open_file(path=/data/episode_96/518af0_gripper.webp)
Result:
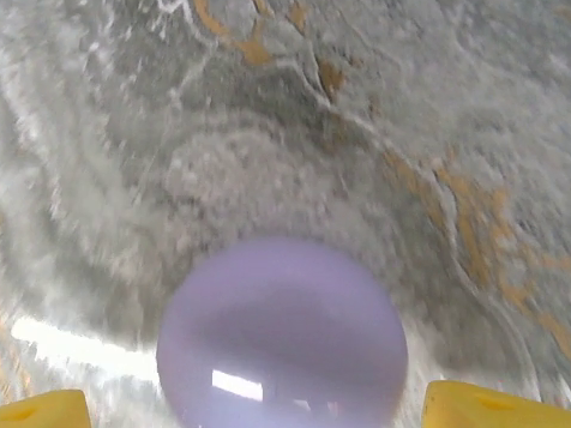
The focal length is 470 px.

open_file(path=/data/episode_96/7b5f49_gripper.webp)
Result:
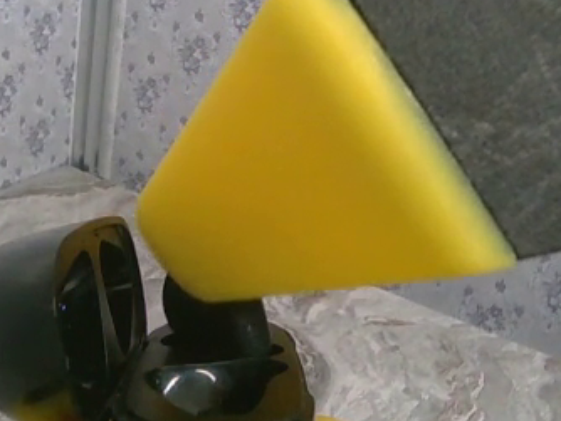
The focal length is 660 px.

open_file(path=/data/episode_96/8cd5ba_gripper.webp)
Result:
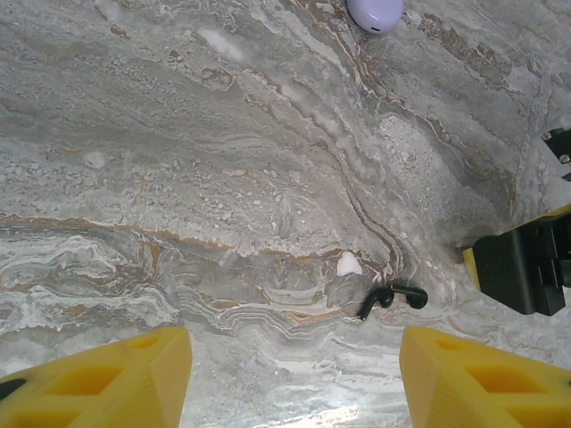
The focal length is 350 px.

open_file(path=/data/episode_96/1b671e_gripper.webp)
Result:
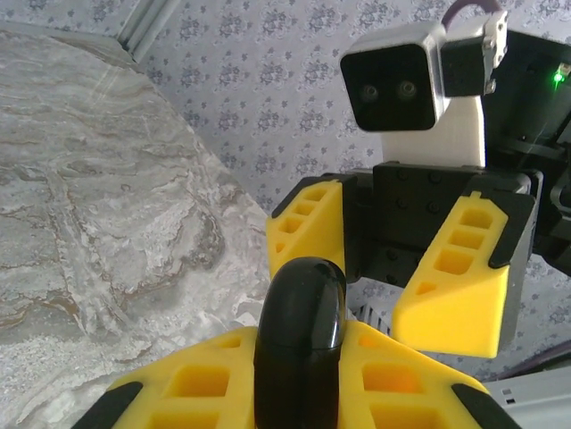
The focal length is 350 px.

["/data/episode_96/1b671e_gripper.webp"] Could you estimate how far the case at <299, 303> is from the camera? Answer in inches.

The case at <299, 303> sits about 3.1 inches away.

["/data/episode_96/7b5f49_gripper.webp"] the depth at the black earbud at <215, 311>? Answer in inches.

Looks like 3.1 inches.

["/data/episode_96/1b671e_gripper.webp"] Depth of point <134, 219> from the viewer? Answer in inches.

Somewhere near 17.0 inches.

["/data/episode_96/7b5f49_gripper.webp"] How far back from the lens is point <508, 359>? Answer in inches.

The depth is 24.4 inches.

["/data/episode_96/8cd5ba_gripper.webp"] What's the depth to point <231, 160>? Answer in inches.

9.2 inches from the camera.

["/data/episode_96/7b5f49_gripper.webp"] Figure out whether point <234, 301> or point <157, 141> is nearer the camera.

The closer one is point <234, 301>.

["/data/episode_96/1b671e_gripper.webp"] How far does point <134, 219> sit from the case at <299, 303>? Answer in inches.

Straight line: 15.9 inches.

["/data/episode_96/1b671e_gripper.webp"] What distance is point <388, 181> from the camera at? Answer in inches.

About 7.1 inches from the camera.

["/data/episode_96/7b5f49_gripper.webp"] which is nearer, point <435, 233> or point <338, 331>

Pretty sure it's point <435, 233>.

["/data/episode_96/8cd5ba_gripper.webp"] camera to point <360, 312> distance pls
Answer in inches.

The depth is 10.1 inches.

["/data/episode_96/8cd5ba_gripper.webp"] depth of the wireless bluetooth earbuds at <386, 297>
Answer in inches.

About 10.3 inches.

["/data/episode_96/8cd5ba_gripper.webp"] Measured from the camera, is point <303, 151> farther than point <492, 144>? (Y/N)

N

